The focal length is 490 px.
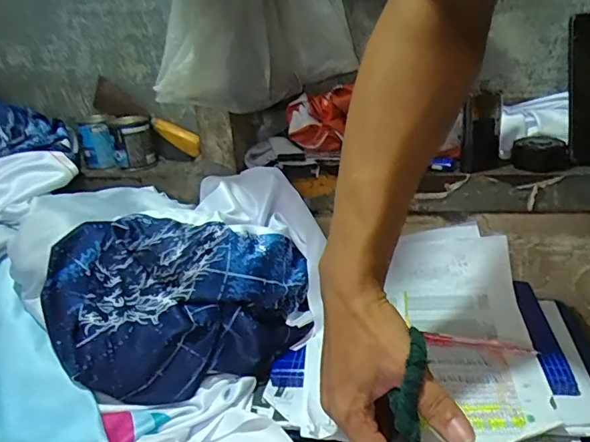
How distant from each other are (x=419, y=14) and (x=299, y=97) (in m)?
0.300

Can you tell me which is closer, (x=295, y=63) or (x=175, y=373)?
(x=175, y=373)

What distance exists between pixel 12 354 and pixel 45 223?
12.7 cm

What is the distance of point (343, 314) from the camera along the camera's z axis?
1.193 ft

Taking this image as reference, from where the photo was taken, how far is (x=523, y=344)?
478 mm

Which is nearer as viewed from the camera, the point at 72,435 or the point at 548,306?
the point at 72,435

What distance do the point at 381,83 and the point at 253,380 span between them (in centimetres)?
30.6

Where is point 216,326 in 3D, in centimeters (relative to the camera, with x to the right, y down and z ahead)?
(-7.6, 10.2, 48.3)

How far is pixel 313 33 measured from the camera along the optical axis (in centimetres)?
59.5

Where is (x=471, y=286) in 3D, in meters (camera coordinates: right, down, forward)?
(0.205, 0.076, 0.559)

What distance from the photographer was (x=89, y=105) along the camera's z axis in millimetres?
696

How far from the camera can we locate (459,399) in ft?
1.401

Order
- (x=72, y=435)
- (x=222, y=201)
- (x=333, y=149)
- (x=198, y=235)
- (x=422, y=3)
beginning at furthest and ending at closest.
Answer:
1. (x=333, y=149)
2. (x=222, y=201)
3. (x=198, y=235)
4. (x=72, y=435)
5. (x=422, y=3)

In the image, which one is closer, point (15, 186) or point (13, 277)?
point (13, 277)

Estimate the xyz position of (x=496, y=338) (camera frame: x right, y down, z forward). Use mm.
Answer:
(207, 121, 491)

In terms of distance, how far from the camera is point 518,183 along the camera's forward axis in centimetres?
54.1

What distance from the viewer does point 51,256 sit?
0.476 meters

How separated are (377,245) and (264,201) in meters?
0.231

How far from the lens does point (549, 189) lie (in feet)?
1.737

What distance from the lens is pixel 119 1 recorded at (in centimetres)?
61.5

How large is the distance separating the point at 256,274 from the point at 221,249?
0.043 m

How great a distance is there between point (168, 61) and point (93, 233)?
7.56 inches

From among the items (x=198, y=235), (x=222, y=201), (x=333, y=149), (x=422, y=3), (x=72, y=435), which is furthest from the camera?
(x=333, y=149)
